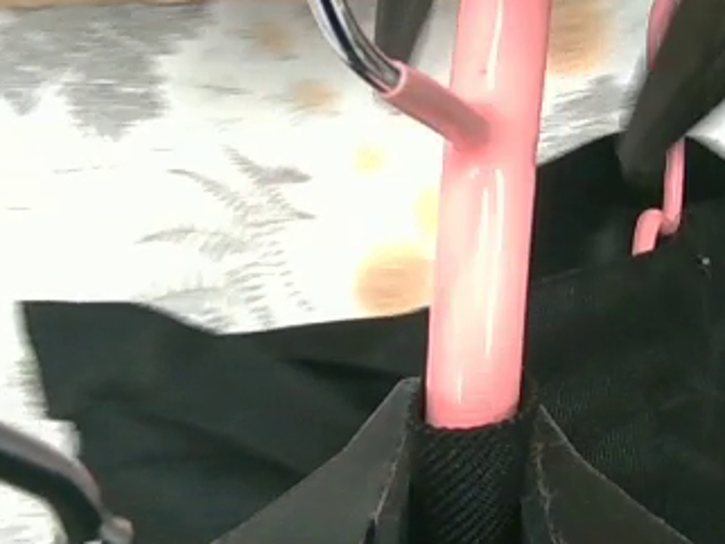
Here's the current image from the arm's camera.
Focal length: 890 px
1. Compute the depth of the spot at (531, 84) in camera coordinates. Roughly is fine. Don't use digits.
Ten centimetres
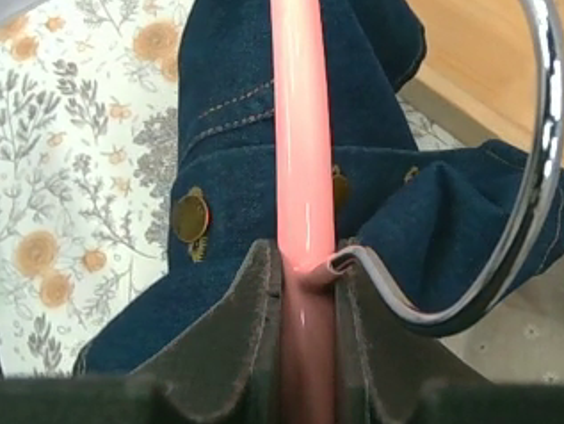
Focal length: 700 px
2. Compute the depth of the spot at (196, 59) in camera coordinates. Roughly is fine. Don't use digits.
Twenty-six centimetres
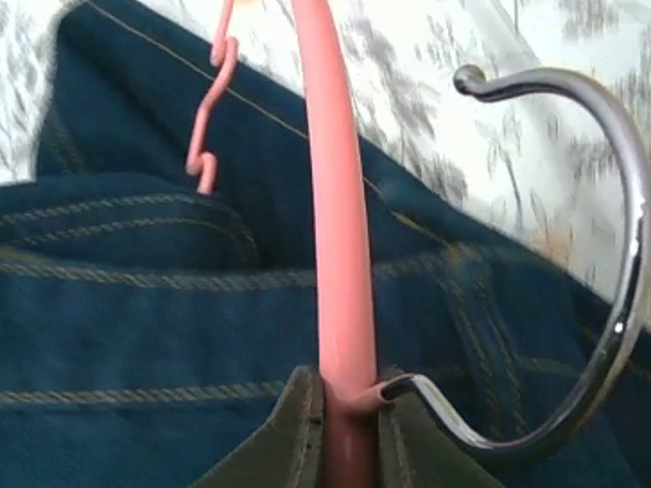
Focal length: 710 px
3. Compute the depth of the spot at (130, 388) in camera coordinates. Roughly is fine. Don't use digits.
Twenty-one centimetres
